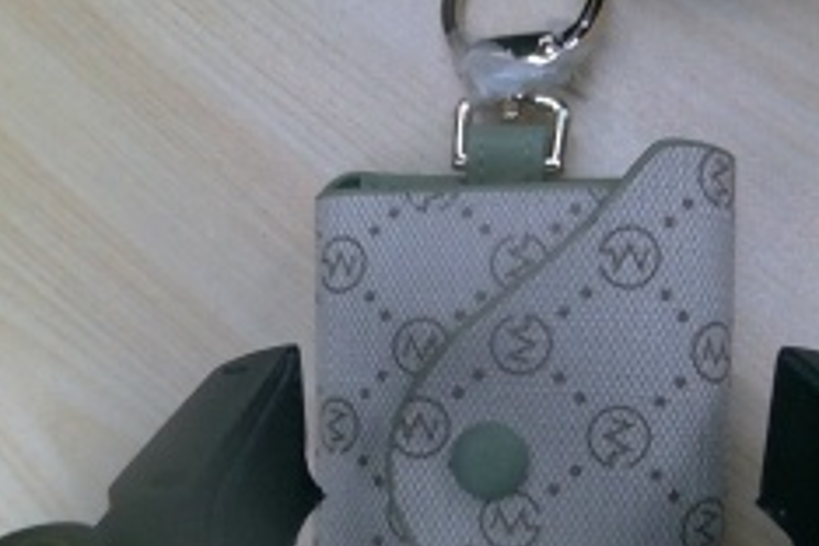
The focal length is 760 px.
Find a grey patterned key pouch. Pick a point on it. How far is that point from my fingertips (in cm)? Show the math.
Where the fingertips would meet: pixel (528, 393), depth ≈ 11.2 cm
Grey patterned key pouch: pixel (526, 295), depth ≈ 10.3 cm
Ahead = object depth - fingertip depth = 10.3 - 11.2 = -0.9 cm
Right of the fingertips ≈ -0.1 cm
Down from the fingertips ≈ -1.4 cm
Distance = √(ahead² + right² + down²) = √((-0.9)² + (-0.1)² + (-1.4)²) = 1.7 cm
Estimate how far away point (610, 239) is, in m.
0.102
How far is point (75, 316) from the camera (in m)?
0.146
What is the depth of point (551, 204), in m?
0.108
